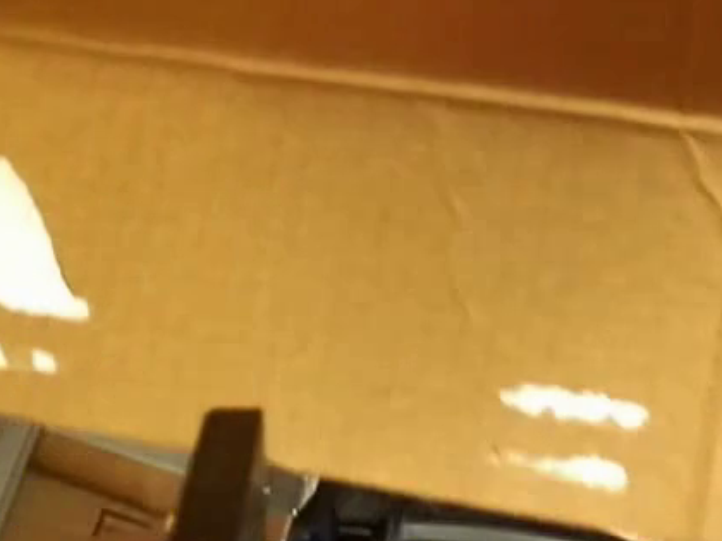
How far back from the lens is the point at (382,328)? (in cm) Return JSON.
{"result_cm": 33.0}
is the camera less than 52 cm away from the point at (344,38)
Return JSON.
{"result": true}
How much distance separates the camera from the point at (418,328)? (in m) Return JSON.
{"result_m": 0.328}
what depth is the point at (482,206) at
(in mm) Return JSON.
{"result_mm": 324}
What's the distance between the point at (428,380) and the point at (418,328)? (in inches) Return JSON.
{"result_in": 0.5}
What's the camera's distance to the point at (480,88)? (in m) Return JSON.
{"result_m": 0.326}
